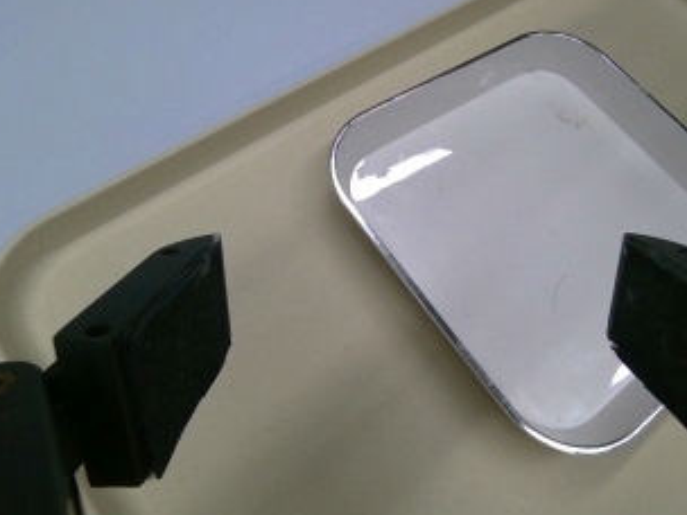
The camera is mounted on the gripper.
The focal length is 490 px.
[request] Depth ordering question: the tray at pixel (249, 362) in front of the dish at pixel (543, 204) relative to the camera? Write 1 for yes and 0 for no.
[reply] 1
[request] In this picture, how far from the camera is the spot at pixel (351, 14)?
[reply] About 9.8 in.
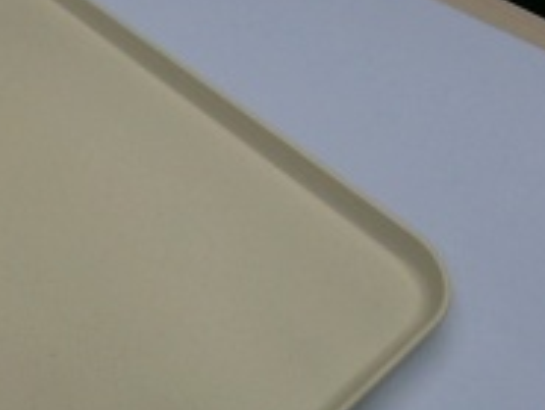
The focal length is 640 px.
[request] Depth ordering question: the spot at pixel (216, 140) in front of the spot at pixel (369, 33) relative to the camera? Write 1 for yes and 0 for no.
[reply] 1
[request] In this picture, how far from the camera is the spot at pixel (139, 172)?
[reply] About 11.6 in.
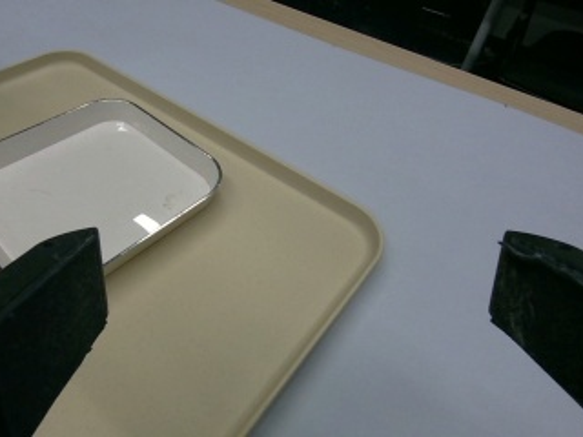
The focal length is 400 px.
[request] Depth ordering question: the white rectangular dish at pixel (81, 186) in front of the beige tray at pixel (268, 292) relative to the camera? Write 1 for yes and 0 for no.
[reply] 0
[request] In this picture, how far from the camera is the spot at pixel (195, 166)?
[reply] About 11.9 in.
